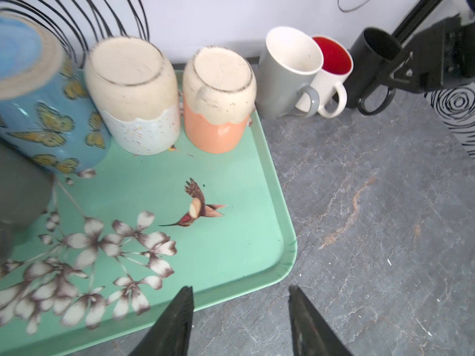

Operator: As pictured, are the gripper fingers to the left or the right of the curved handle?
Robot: left
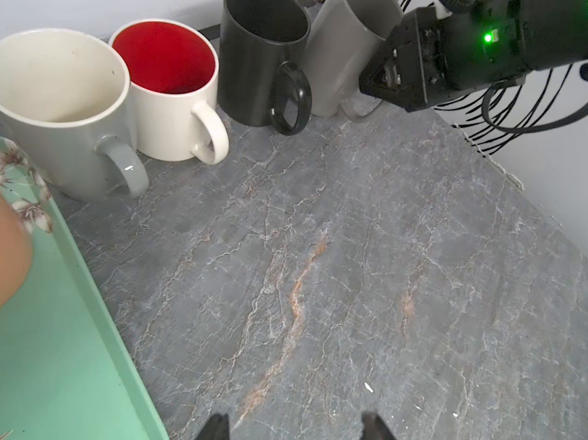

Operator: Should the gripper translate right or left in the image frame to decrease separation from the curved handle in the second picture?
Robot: left
